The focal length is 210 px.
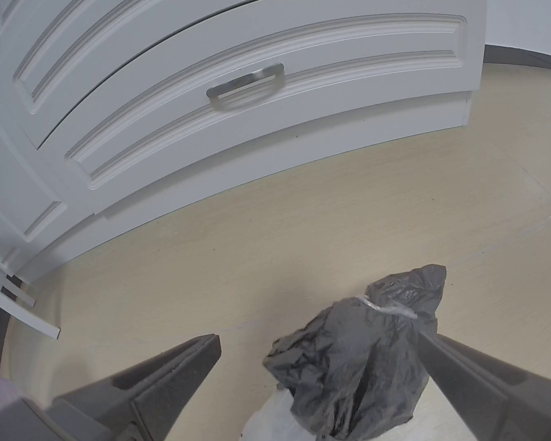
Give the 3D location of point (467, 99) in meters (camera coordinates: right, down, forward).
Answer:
(0.344, -0.234, 0.269)

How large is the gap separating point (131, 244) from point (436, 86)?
25.62 inches

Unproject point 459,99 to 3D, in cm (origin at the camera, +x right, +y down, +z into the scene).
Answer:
(32.1, -22.8, 27.0)

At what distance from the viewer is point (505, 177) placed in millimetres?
212

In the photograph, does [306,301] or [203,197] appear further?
[203,197]

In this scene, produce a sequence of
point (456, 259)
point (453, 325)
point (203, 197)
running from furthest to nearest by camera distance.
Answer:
1. point (203, 197)
2. point (456, 259)
3. point (453, 325)

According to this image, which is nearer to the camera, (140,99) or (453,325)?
(453,325)

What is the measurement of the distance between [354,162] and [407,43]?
20.5 cm

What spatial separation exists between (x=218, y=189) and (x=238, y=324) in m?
0.260

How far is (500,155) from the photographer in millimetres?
240

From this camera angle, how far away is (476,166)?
0.806 feet

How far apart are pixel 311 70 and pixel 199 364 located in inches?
12.84

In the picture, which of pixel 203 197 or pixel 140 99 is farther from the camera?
pixel 203 197

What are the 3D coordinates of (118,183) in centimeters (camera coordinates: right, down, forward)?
(-29.2, -6.9, 35.8)

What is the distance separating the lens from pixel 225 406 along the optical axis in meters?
0.173

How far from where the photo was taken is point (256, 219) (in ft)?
1.087

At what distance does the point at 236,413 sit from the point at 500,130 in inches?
25.19

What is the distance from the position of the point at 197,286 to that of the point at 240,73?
0.290m

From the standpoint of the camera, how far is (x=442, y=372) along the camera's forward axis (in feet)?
0.179

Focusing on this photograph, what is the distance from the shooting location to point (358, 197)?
0.944 feet

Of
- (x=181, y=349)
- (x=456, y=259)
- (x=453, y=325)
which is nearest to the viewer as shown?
(x=181, y=349)

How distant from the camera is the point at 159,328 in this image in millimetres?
263

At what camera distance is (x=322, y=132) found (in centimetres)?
33.4
